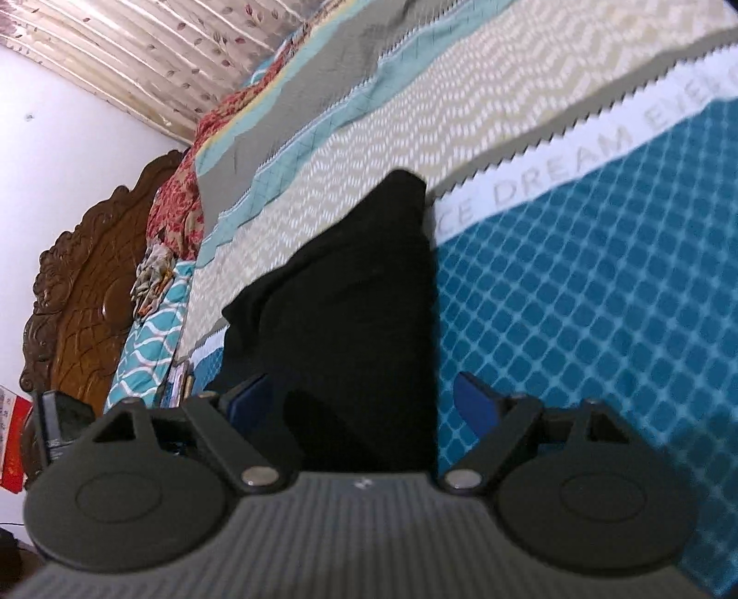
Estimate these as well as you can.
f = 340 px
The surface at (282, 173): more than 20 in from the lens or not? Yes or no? Yes.
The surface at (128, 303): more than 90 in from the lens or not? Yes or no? No.
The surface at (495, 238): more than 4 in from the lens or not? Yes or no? Yes.
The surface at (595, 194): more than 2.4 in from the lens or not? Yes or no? Yes.
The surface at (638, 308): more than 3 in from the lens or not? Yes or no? Yes.
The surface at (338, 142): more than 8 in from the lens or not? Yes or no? Yes.
